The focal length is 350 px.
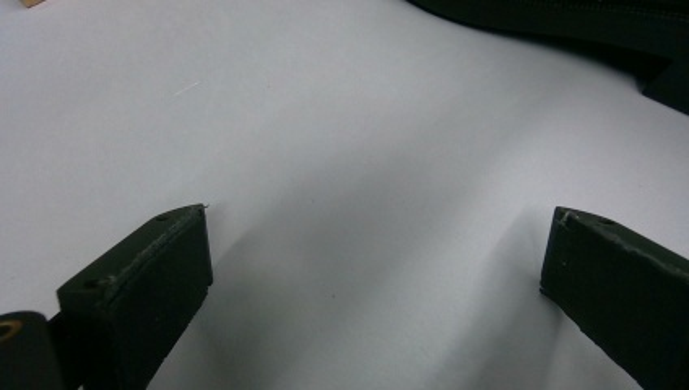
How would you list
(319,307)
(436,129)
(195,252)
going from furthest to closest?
(436,129), (319,307), (195,252)

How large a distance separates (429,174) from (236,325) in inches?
3.03

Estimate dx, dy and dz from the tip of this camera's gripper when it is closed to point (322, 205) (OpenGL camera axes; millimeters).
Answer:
(-17, 4, -2)

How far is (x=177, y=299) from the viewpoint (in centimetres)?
7.4

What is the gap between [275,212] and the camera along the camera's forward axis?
115mm

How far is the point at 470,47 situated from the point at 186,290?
136mm

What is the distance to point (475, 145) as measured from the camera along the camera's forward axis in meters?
0.125

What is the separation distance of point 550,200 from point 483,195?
0.072 feet

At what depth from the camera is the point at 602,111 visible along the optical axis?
131 mm

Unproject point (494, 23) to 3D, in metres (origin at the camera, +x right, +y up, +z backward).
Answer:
(0.061, 0.070, -0.142)

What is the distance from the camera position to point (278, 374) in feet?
0.312

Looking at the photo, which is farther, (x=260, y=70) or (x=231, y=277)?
(x=260, y=70)

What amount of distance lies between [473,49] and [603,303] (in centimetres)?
10.9

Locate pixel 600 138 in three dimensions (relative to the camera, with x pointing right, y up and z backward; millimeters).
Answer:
(92, 20, -126)

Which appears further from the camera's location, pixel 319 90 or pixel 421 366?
pixel 319 90

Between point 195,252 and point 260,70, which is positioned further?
point 260,70

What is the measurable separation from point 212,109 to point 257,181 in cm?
3.6

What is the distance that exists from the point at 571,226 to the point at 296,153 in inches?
3.31

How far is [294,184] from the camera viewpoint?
11.9cm

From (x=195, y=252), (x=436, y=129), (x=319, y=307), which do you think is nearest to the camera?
(x=195, y=252)

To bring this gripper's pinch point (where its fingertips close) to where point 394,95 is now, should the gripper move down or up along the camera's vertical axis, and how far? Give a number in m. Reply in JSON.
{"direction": "up", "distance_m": 0.046}

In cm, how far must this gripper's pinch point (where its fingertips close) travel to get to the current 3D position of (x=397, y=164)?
2.2

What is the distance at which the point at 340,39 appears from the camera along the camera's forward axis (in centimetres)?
14.6

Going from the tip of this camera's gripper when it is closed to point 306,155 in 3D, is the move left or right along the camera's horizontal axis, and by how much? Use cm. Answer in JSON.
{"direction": "left", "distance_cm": 2.3}

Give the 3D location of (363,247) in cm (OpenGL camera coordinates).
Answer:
(0.6, -1.6, -11.0)

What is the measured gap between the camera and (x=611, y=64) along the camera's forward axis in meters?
0.141

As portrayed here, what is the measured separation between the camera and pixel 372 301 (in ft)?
0.338
